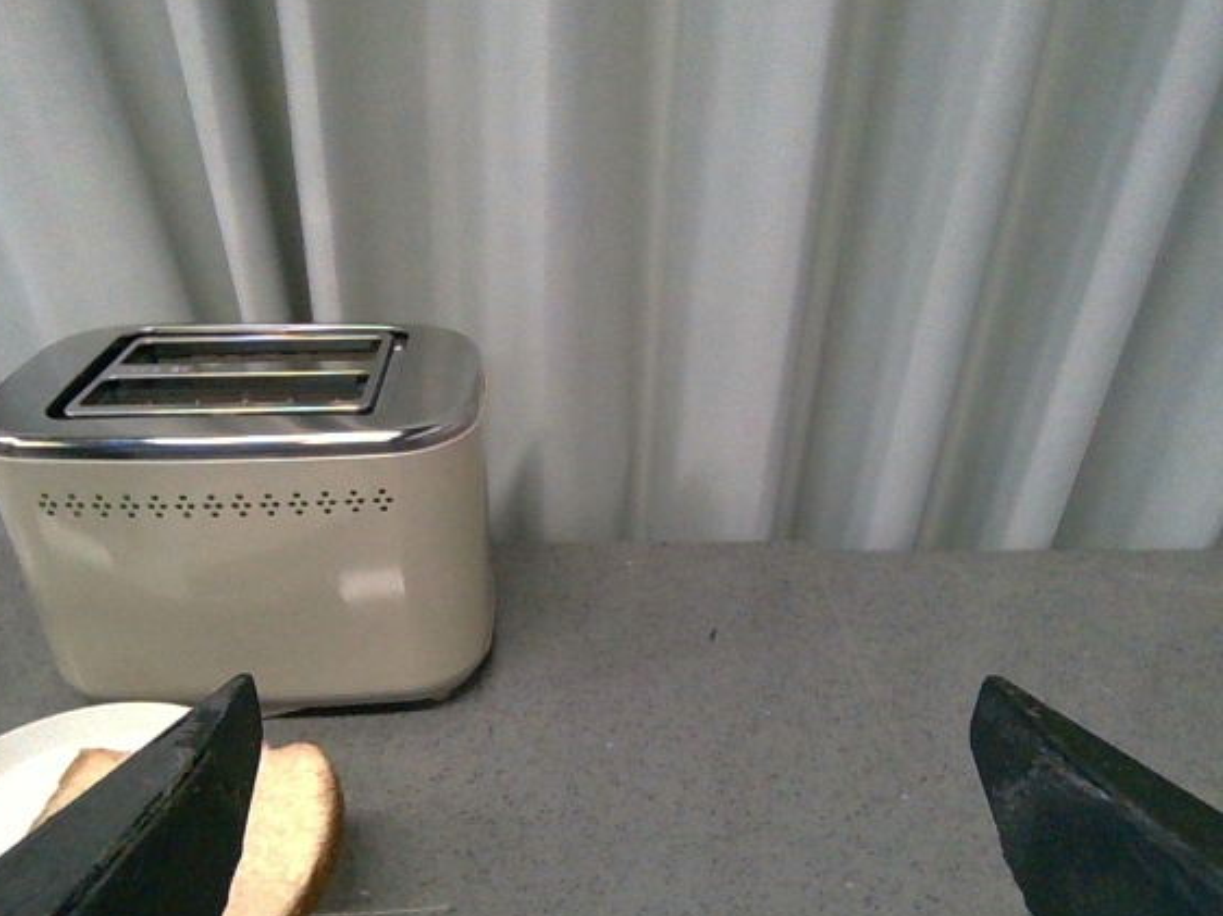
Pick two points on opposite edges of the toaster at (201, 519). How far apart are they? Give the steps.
Real size: about 23.6 cm
Edge pixels: (8, 530), (486, 505)
Apparent size = sqrt((486 - 8)^2 + (530 - 505)^2) = 479 px
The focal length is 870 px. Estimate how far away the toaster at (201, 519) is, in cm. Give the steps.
Distance from the camera = focal length * real size / apparent size = 870 * 23.6 / 479 = 42.9 cm
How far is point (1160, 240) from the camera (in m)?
0.522
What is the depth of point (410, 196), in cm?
57.1
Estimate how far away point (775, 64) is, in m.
0.482
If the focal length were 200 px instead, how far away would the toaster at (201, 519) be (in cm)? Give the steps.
Distance from the camera = focal length * real size / apparent size = 200 * 23.6 / 479 = 9.9 cm
